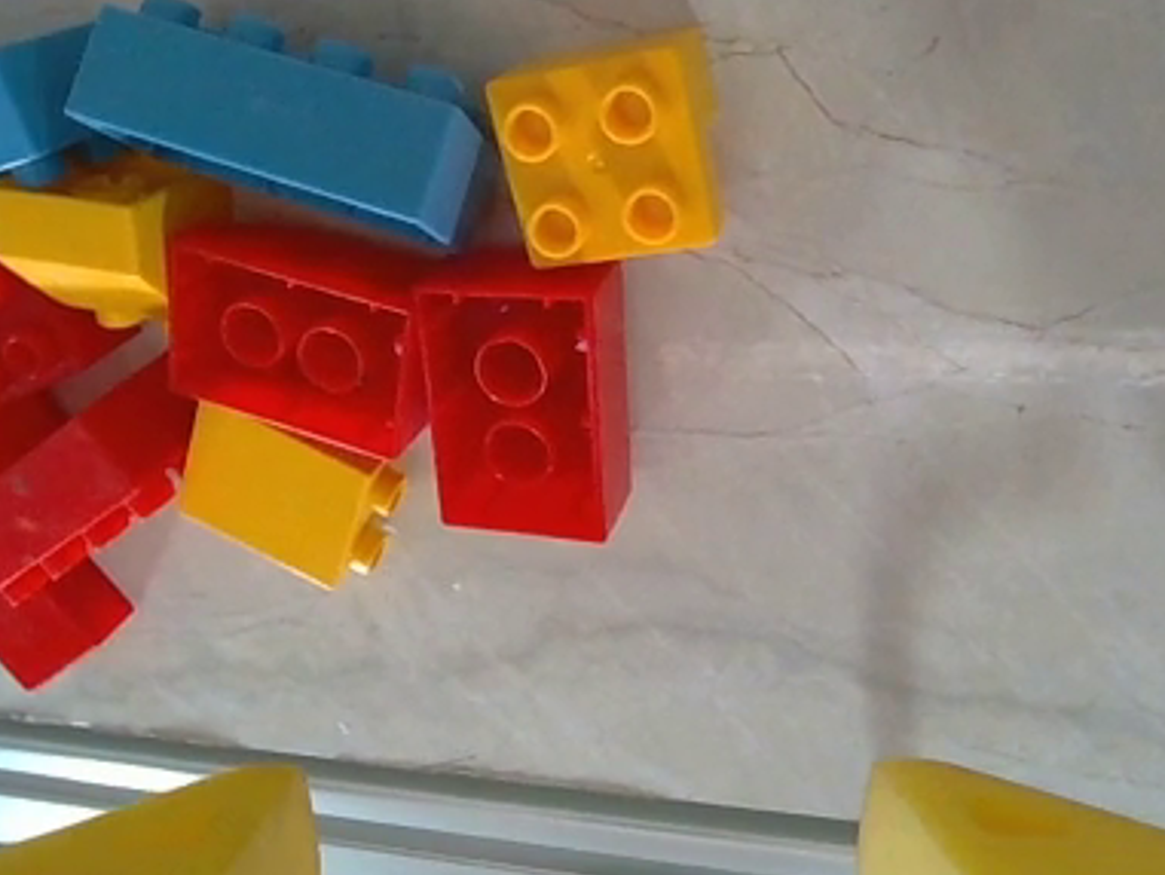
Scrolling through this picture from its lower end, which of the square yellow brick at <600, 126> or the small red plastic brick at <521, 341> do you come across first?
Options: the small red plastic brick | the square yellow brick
the small red plastic brick
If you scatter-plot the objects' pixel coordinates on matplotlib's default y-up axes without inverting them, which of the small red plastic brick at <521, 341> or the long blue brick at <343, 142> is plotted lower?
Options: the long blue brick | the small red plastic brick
the long blue brick
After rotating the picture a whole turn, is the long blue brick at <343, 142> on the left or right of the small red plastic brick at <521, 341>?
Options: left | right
left
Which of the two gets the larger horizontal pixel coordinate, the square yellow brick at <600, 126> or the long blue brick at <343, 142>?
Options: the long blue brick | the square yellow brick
the square yellow brick
